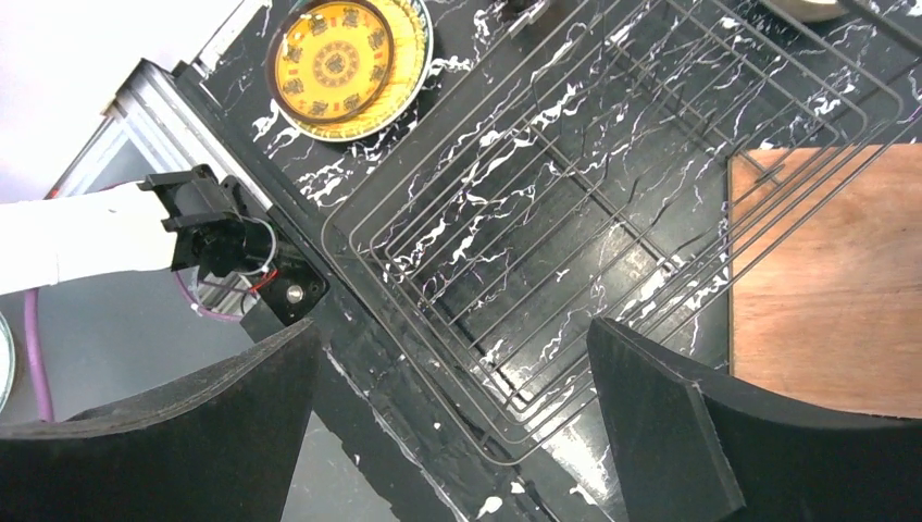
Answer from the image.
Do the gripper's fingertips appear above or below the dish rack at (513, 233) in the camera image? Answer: In the camera image, the gripper's fingertips are below the dish rack at (513, 233).
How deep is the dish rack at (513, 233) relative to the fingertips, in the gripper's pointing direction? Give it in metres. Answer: 0.25 meters in the pointing direction.
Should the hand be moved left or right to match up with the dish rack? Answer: I'm going with right.
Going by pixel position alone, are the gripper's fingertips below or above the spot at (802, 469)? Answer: The gripper's fingertips appear above the spot at (802, 469) in the camera image.
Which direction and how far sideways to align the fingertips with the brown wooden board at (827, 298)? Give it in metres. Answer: 0.31 meters to the right, roughly.
